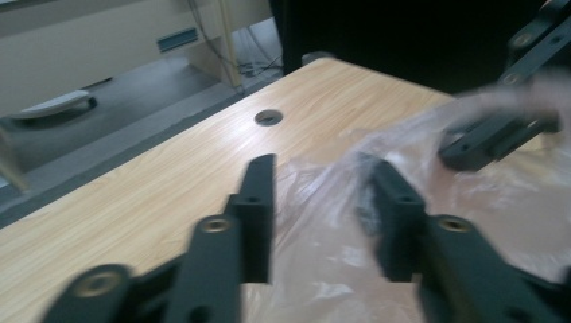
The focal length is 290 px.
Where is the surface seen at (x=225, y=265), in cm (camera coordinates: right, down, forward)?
(-1.1, 2.0, 5.6)

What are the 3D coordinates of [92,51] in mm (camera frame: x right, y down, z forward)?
(-798, -452, 1198)

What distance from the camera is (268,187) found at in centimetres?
8.4

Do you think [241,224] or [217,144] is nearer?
[241,224]

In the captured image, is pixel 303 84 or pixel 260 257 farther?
pixel 303 84

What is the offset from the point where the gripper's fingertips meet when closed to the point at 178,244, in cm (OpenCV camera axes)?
(-13.1, 8.8, 21.7)

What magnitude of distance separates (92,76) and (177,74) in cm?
75.3

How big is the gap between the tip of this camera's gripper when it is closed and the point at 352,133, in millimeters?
359

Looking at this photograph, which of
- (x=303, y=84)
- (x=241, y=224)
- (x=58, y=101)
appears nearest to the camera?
(x=241, y=224)

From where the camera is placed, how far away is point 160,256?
32.0cm

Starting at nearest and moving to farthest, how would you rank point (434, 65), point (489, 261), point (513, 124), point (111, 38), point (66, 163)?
point (489, 261) → point (513, 124) → point (434, 65) → point (111, 38) → point (66, 163)

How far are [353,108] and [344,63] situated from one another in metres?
0.17

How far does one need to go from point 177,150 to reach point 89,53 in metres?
1.07

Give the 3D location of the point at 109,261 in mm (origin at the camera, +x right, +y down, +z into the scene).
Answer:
(-192, 111, 317)

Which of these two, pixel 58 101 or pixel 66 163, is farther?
pixel 58 101

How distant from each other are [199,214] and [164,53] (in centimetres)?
129.2

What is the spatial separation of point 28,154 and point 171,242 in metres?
1.58

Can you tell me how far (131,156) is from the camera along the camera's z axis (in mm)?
1358

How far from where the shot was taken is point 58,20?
1.08 meters

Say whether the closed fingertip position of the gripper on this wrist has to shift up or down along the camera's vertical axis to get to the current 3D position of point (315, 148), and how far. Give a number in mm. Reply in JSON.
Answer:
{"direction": "up", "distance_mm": 25}

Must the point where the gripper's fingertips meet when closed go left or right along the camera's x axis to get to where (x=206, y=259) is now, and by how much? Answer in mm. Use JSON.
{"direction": "left", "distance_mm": 26}

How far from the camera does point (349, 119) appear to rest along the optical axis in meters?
0.48

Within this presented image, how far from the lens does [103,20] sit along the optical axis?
116.8 cm

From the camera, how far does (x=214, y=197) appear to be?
1.238 feet

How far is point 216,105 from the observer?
1.64 m

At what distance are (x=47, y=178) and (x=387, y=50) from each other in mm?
1549

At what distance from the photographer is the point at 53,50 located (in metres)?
1.11
